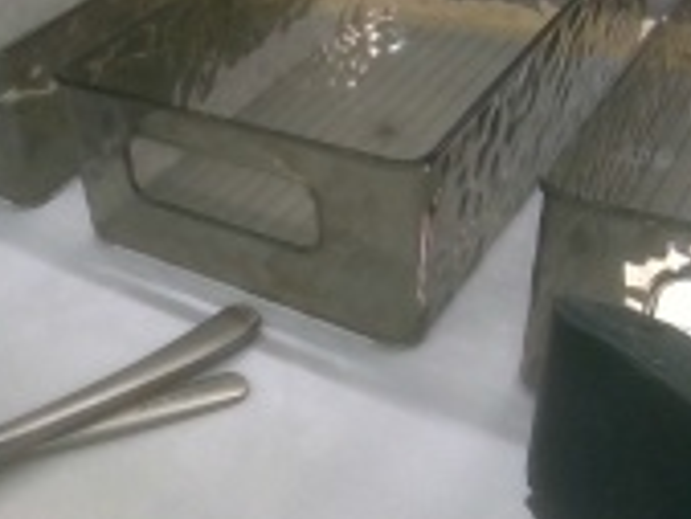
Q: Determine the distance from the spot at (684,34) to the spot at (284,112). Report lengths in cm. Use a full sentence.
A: The actual distance between the spot at (684,34) and the spot at (284,112) is close to 17.3 centimeters.
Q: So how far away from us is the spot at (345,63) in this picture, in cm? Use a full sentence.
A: Along the camera's viewing axis, the spot at (345,63) is 48.6 centimeters out.
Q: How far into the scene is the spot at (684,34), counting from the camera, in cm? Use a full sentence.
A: The depth of the spot at (684,34) is 37.9 centimeters.
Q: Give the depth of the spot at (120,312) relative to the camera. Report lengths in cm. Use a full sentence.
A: From the lens, the spot at (120,312) is about 33.4 centimeters away.
